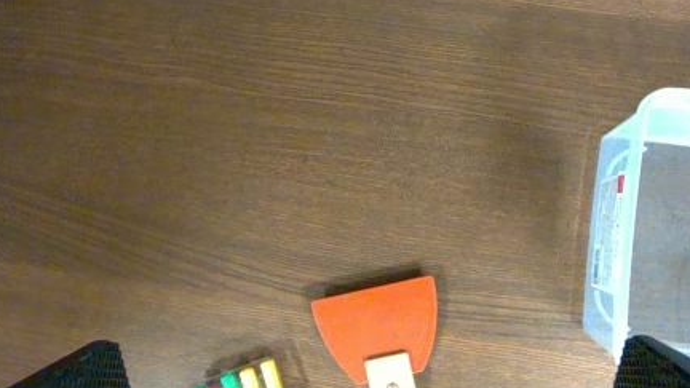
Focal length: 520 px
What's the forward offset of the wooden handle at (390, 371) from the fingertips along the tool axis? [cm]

Around 22.4 cm.

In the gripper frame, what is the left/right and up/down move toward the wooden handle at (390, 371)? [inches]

0.5 in to the right / 9.2 in down.

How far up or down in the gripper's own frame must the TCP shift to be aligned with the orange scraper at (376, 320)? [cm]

20.2 cm down.

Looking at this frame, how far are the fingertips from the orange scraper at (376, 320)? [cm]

Around 31.9 cm.

